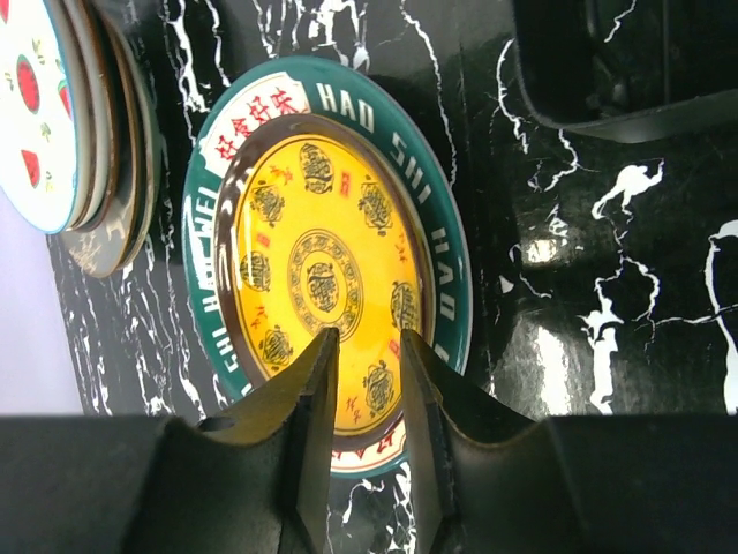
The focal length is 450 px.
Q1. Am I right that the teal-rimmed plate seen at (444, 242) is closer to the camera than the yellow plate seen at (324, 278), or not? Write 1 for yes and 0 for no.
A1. 1

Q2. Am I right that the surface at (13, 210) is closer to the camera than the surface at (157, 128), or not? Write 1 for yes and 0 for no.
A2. 0

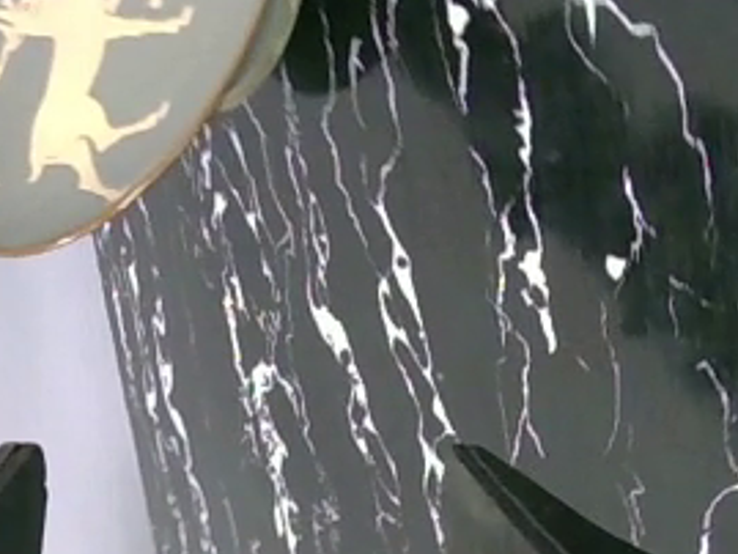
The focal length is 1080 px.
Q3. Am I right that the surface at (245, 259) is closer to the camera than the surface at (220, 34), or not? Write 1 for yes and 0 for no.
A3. 0

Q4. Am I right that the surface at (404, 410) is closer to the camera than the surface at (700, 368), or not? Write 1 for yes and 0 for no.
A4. 0

